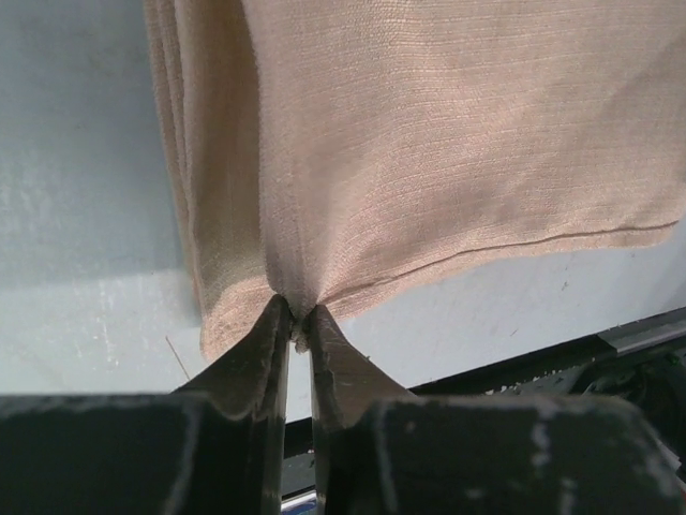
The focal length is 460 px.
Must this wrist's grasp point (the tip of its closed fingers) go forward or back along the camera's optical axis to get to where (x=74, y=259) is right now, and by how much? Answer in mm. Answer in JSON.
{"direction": "back", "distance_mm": 22}

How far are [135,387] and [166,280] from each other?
50 millimetres

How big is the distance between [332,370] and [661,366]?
0.436 m

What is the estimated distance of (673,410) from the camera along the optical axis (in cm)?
40.2

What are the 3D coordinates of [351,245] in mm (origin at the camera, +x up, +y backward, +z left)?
(4, -167, -2)

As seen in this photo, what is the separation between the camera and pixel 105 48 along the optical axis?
4.03 inches

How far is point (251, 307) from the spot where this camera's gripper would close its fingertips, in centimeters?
2.5

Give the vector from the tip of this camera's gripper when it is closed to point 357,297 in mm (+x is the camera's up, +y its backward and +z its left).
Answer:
(2, -37, -19)

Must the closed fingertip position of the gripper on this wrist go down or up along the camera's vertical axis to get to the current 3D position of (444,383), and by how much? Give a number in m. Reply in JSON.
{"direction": "down", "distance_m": 0.059}

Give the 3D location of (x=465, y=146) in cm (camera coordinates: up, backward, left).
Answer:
(4.0, -16.9, -4.4)

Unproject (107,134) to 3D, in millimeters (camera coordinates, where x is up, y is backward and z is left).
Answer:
(31, -113, 60)

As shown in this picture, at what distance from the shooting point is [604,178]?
0.212 m

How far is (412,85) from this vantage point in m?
0.143

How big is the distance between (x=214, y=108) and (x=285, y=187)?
32 millimetres

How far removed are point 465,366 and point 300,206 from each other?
182 mm

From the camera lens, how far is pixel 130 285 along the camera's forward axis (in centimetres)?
14.0

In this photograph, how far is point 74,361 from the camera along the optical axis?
0.478ft

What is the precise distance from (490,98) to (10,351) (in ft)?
0.580

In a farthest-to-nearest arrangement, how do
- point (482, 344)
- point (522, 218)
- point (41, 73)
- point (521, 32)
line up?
point (482, 344)
point (522, 218)
point (521, 32)
point (41, 73)

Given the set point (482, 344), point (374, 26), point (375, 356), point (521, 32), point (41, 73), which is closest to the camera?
point (41, 73)

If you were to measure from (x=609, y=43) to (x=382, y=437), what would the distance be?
192 mm

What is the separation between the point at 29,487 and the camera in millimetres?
29

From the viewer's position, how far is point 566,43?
166 mm

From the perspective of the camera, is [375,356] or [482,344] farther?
[482,344]

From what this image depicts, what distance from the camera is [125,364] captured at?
0.157 m

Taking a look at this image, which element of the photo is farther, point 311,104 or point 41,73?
point 311,104

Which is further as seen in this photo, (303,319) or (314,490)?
(314,490)
